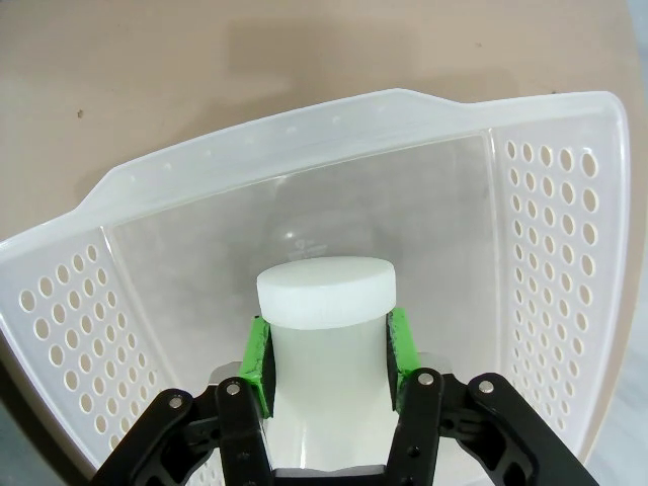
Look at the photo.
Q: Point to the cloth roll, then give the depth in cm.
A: Not in frame
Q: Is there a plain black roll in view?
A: Nope
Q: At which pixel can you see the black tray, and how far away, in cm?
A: Black tray not visible
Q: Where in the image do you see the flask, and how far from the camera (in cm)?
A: (324, 294), 12.2 cm
